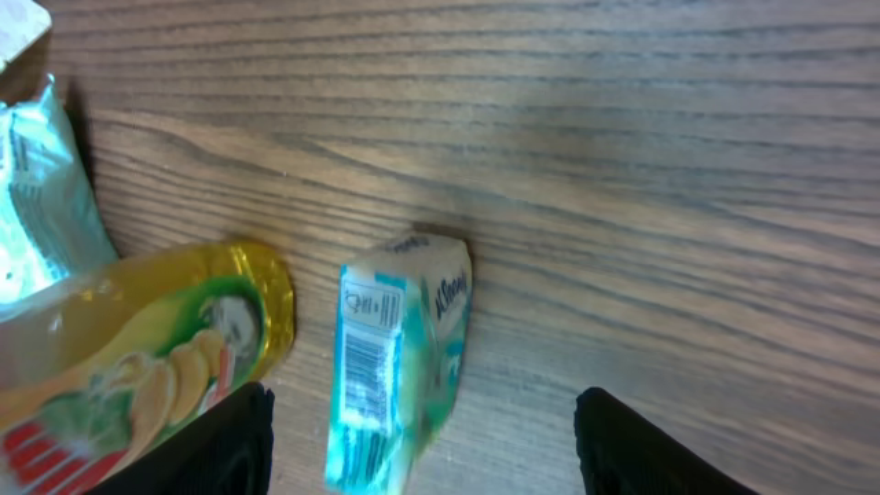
depth reading for the small teal pack at (399, 359)	117 mm
sideways alignment to the small teal pack at (399, 359)	10 mm left
